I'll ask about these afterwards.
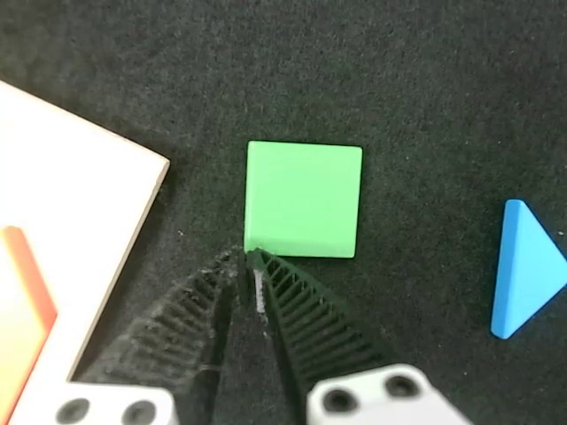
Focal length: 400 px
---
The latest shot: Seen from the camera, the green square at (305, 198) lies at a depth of 12.8 cm.
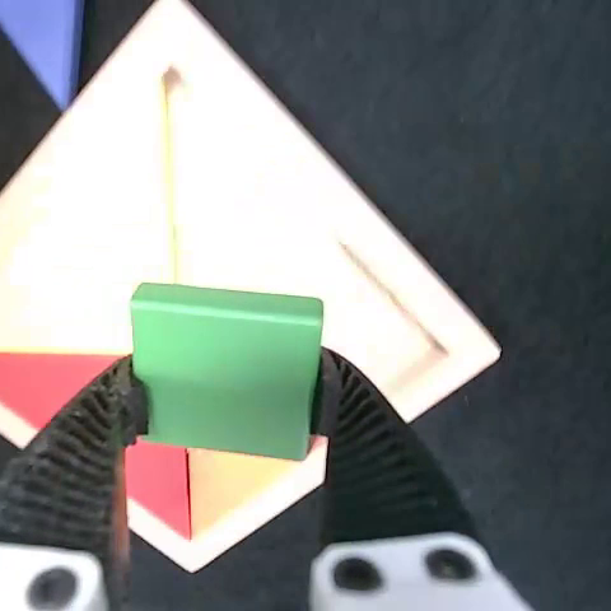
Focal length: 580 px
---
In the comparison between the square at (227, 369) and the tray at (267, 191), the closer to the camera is the square.
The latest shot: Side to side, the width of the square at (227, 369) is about 3.9 cm.
